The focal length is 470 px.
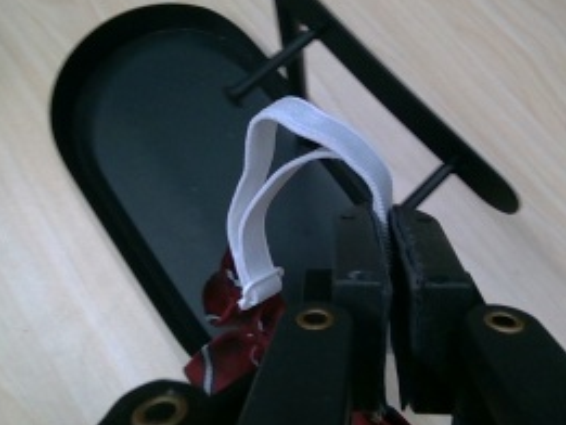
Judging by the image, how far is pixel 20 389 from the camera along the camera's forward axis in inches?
12.69

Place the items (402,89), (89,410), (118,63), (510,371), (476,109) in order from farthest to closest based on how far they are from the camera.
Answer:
(118,63) → (476,109) → (89,410) → (402,89) → (510,371)

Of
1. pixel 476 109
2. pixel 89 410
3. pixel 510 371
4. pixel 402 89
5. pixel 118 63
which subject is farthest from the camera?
pixel 118 63

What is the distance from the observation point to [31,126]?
373 mm

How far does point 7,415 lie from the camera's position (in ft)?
1.05

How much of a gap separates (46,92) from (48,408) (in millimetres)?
228

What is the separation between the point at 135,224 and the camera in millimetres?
343

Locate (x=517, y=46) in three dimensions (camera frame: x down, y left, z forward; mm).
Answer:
(-133, -188, 357)

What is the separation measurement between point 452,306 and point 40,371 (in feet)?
1.06

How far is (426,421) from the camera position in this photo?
0.964 feet

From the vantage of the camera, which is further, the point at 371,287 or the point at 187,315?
the point at 187,315

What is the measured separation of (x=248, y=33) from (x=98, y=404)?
0.942 feet

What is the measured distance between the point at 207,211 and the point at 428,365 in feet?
0.91

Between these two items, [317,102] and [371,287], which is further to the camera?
[317,102]

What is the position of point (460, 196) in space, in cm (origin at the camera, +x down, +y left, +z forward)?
(-1.2, -12.9, 33.0)

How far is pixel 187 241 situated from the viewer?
13.23 inches

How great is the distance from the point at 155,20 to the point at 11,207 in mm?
171

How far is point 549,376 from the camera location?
0.06m

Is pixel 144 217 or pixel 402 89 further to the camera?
pixel 144 217

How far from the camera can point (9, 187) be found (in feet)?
1.18

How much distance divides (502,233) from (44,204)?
0.33 meters

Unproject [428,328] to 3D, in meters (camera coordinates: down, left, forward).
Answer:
(0.018, -0.023, 0.073)

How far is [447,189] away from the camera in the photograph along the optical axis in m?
0.33
